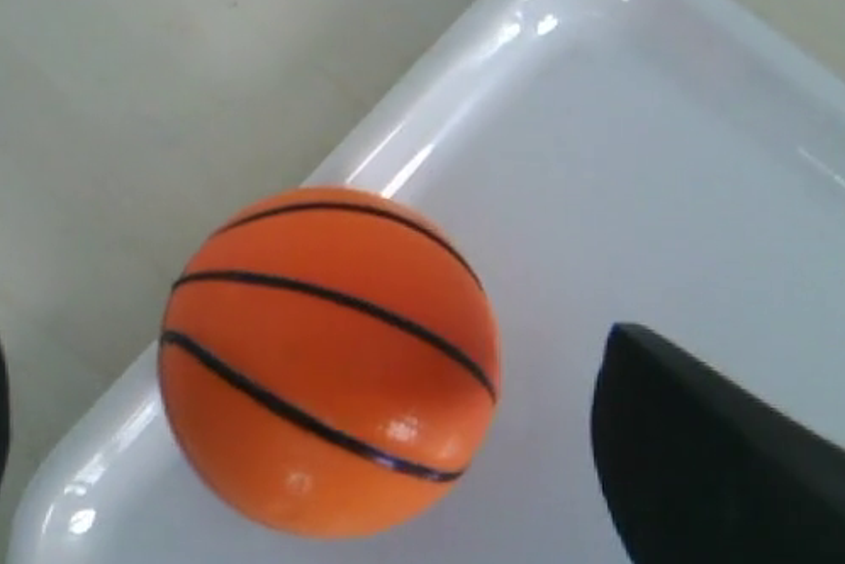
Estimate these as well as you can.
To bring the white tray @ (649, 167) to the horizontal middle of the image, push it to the left.
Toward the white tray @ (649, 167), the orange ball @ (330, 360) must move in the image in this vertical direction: up.
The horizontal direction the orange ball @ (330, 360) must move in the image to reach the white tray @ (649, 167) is right.
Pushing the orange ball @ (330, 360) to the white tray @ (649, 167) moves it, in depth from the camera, farther
